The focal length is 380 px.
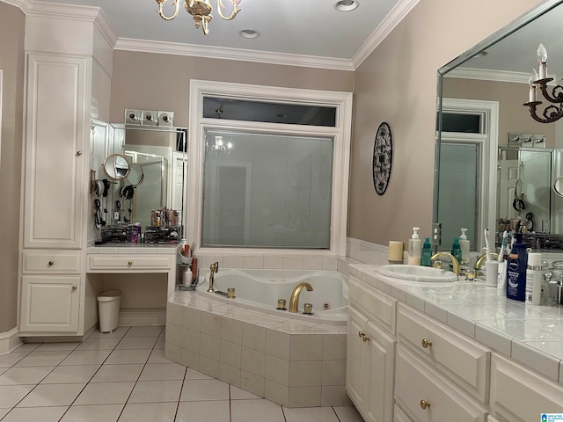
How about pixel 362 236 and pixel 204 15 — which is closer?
pixel 204 15

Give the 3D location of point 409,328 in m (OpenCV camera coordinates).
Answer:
(0.49, 0.45, 1.48)

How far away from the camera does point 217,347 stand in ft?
8.34

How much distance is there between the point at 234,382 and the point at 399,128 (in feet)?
6.78

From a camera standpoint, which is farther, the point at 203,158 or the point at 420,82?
the point at 203,158

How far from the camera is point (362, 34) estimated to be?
322 centimetres

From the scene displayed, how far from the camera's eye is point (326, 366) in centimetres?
222

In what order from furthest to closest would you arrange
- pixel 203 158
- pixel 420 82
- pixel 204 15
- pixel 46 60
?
1. pixel 203 158
2. pixel 46 60
3. pixel 420 82
4. pixel 204 15

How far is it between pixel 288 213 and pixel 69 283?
2.02m

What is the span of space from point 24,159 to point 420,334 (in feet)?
10.0

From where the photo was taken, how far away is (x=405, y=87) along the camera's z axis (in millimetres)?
2699

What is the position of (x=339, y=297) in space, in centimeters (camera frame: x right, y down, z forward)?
(52, 78, 346)

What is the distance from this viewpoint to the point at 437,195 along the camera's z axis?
2.24 m

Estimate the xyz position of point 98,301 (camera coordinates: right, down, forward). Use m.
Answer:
(-1.63, 0.81, 3.42)

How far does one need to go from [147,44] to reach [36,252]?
205 cm

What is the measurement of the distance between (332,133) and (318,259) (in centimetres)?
128

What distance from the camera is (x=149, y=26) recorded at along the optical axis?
3221 millimetres

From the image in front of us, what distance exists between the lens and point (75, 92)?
9.91ft

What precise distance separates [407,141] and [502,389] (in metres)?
1.93

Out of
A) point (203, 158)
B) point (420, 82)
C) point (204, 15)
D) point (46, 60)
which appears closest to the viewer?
point (204, 15)

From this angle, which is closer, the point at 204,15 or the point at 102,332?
the point at 204,15

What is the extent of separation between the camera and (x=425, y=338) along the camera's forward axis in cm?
135

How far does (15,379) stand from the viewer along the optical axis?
8.04ft
